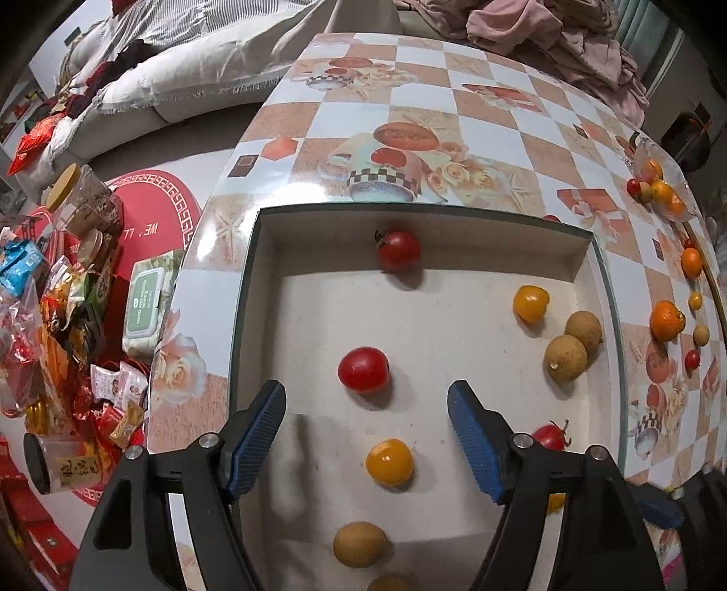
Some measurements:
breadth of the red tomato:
2.4 cm
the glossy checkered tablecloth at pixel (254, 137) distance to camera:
19.9 cm
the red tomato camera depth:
12.4 cm
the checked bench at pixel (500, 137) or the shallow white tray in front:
The shallow white tray
